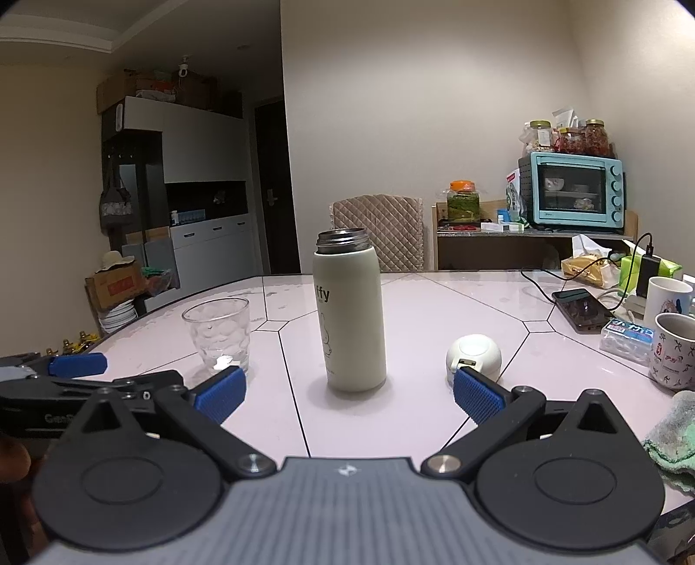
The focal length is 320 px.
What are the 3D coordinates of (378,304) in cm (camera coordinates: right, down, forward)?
(3.2, 1.4, 32.1)

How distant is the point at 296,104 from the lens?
153.1 centimetres

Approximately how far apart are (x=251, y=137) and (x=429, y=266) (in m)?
2.65

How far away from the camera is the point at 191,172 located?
247.0 centimetres

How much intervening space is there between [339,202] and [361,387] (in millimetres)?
1234

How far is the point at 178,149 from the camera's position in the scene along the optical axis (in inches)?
90.22

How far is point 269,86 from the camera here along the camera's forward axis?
9.439 ft

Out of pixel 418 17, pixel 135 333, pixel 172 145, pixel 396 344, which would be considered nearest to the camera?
pixel 396 344

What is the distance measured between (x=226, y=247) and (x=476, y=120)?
2.39 meters

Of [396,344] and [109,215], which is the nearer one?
[396,344]

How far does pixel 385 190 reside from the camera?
1525 mm

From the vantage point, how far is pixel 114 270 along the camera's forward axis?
71.89 inches

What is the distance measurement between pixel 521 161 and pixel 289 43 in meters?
1.39

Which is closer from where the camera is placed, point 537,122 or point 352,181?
point 537,122

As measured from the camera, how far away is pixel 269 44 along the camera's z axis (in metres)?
2.10

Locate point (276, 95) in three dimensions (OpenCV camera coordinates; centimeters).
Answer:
(-73.3, -201.9, 291.7)

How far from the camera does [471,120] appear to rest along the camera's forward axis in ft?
4.29

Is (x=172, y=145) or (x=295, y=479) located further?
(x=172, y=145)

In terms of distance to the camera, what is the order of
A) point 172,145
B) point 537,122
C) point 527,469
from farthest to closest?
1. point 172,145
2. point 537,122
3. point 527,469

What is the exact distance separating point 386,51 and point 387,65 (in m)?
0.08

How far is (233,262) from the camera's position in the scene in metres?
2.99

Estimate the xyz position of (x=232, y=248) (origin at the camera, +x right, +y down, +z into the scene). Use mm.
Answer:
(-1091, -396, 2988)

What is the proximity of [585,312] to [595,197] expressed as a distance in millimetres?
971
